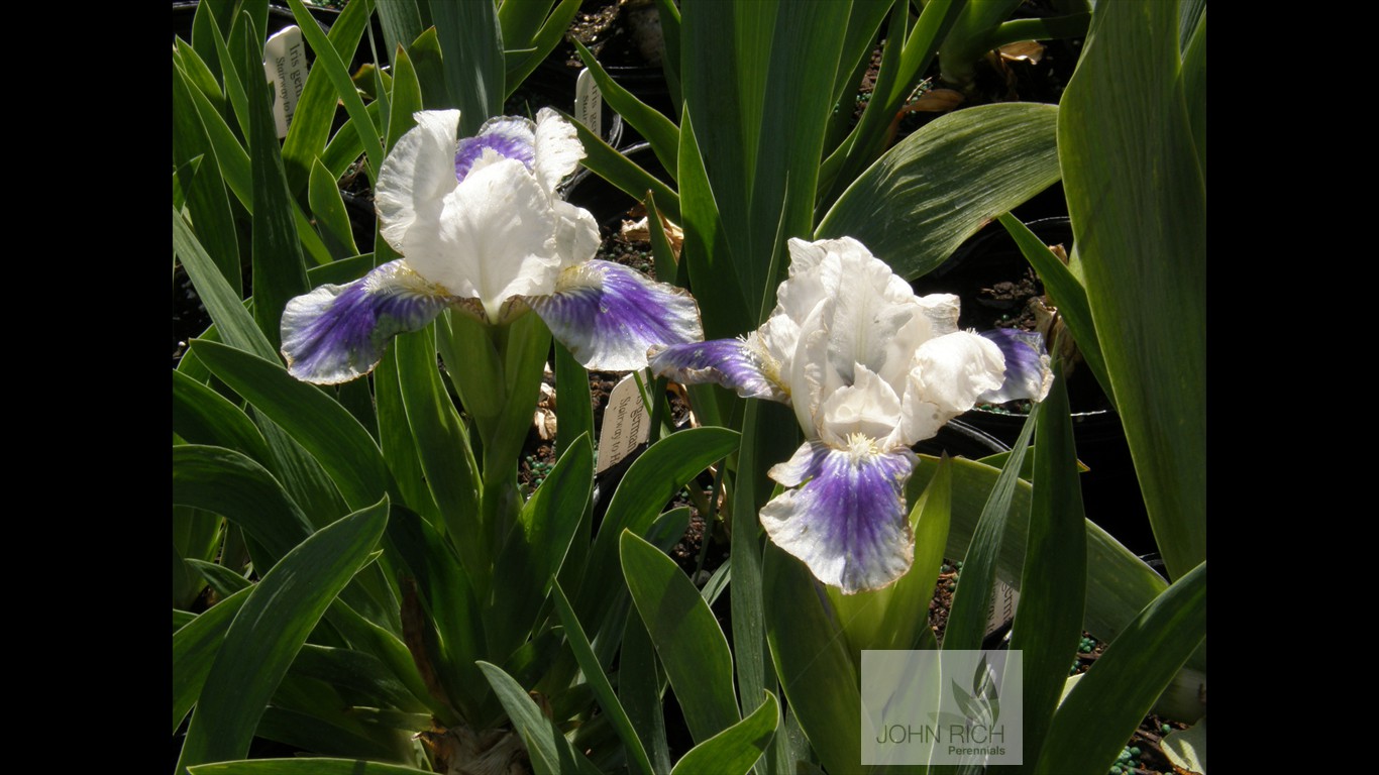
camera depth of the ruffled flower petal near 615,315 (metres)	0.300
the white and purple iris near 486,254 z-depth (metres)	0.291
